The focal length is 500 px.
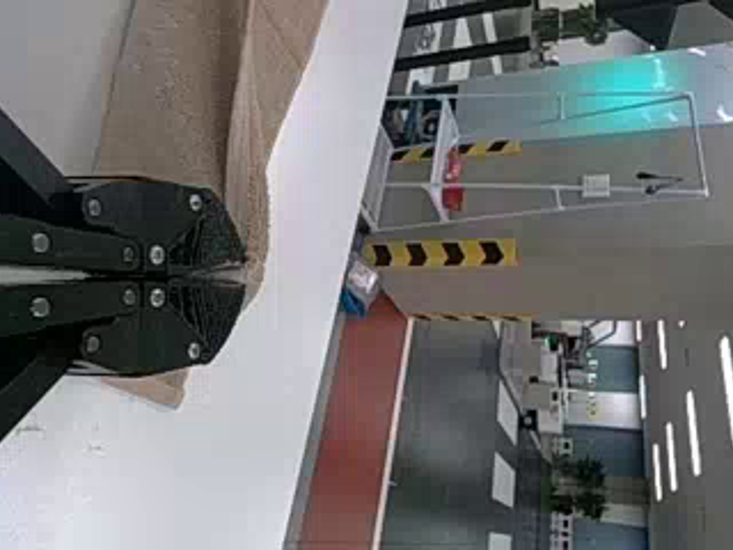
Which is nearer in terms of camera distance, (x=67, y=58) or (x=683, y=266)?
(x=67, y=58)

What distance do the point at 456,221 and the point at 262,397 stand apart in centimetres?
195.2

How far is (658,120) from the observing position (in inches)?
92.44

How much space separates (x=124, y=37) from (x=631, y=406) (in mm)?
14986

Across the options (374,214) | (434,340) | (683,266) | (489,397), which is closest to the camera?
(683,266)

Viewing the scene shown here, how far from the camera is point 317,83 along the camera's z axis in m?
0.62

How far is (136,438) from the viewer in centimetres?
37.8

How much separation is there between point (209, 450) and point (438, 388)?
370.4cm

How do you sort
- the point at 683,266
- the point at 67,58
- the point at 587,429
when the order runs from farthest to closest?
the point at 587,429, the point at 683,266, the point at 67,58

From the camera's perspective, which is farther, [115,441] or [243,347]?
[243,347]

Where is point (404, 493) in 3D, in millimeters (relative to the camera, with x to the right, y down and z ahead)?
(256, 1452, 3286)

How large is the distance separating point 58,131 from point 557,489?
49.404ft

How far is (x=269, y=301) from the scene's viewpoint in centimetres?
52.7

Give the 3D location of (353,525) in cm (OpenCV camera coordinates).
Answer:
(-6.1, 131.7, 261.9)

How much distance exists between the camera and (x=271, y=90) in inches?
20.03

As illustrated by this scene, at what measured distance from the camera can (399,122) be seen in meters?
3.00

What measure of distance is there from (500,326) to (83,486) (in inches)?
263.61

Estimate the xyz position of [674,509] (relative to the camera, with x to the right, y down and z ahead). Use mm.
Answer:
(5682, 4342, 8646)

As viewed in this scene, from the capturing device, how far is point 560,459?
1329.4cm

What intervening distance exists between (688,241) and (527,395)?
6708mm

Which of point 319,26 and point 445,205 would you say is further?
point 445,205

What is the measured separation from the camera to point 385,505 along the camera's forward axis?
298.4cm

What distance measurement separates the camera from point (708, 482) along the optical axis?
20.817 feet
